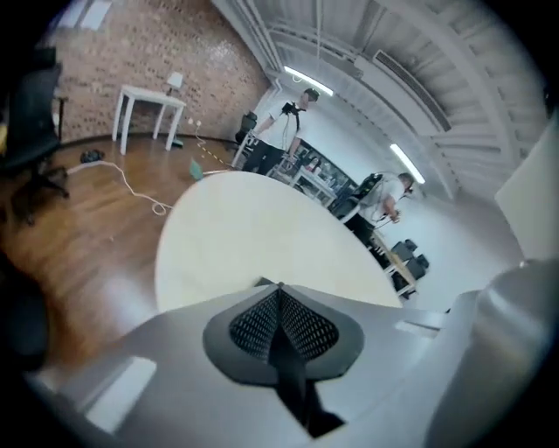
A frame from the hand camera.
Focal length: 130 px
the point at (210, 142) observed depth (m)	2.7
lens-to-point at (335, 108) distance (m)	2.7
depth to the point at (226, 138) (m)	3.5
